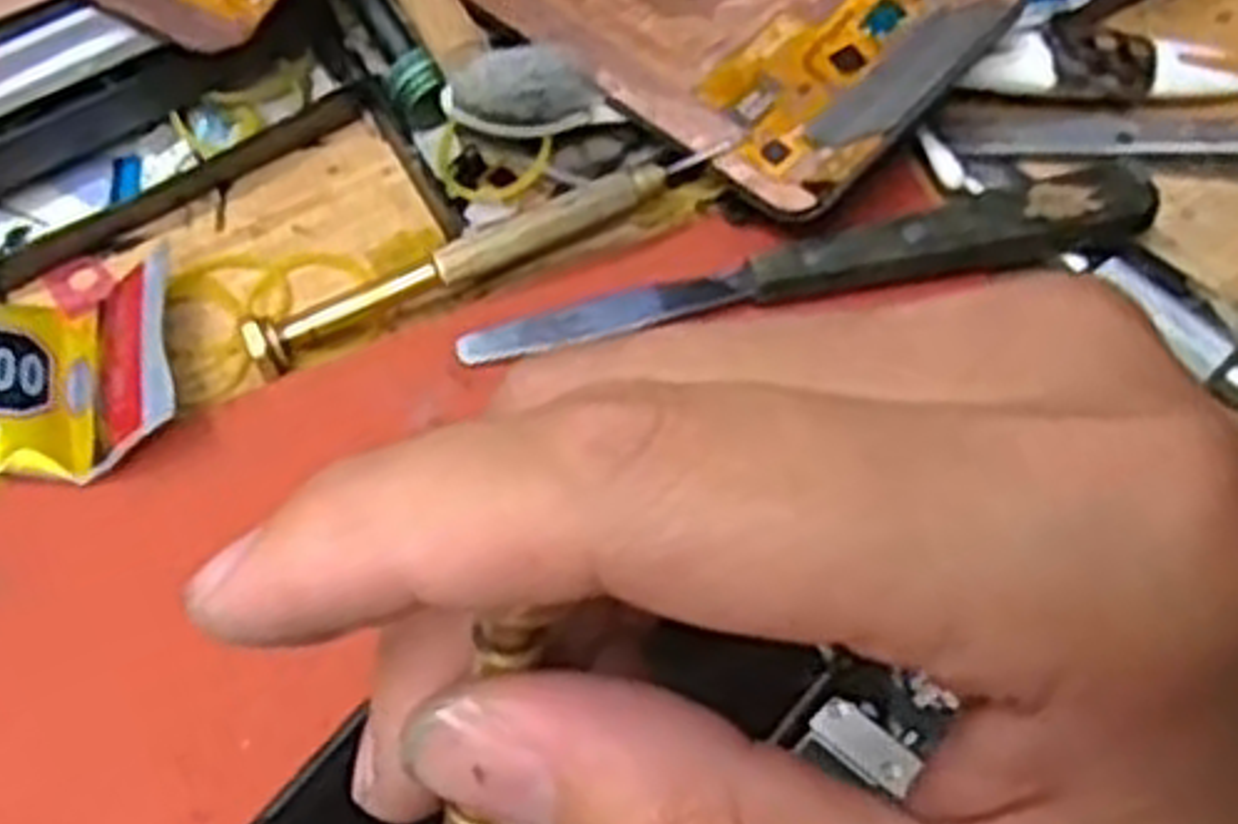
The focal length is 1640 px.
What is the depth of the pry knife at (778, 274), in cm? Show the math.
Edge pixels: (456, 354), (1157, 195)
True size across the view ≈ 14.7 cm
Size in pixels = sqrt((1157 - 456)^2 + (354 - 195)^2) = 719 px
Depth = focal length * true size / size in pixels = 1640 * 14.7 / 719 = 33.5 cm
